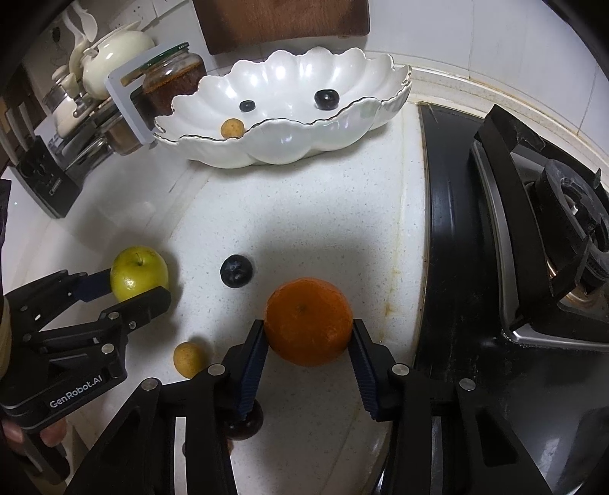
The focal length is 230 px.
what's the real distance the surface at (325, 122) to the surface at (418, 229)
Measure in cm. Answer in JSON.

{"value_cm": 9.7}

Of the surface at (131, 179) and the surface at (459, 312), which sits deeper in the scene? Answer in JSON.

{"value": "surface at (131, 179)"}

distance camera the surface at (424, 312)
Measure in cm. Answer in JSON.

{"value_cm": 12.2}

Please determine how far apart the surface at (342, 158) and the surface at (424, 312) are. Measure in cm. Answer in JSON.

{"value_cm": 15.0}

Hey, which is nearer the camera, the surface at (418, 229) or the surface at (342, 158)? Answer in JSON.

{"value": "surface at (418, 229)"}

